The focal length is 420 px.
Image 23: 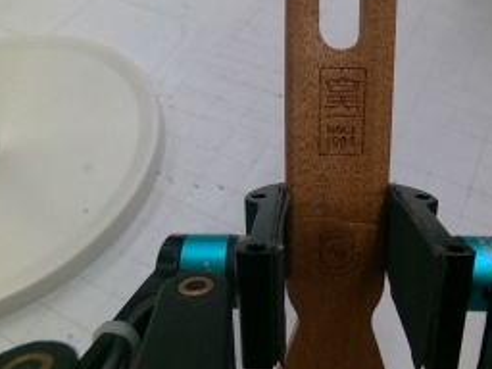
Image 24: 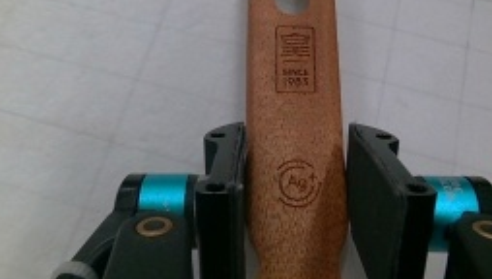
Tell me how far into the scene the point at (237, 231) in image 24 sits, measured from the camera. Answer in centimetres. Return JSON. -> {"result_cm": 7.4}
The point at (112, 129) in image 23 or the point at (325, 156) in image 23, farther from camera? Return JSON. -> {"result": "point at (112, 129) in image 23"}
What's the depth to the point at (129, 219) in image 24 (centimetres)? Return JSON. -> {"result_cm": 7.1}
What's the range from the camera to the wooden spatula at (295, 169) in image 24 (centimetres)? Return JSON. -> {"result_cm": 9.2}
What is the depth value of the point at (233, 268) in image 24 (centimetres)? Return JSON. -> {"result_cm": 7.5}
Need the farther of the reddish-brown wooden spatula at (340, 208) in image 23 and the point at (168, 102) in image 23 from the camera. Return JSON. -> {"result": "point at (168, 102) in image 23"}
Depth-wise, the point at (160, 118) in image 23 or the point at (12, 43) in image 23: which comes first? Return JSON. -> {"result": "point at (160, 118) in image 23"}
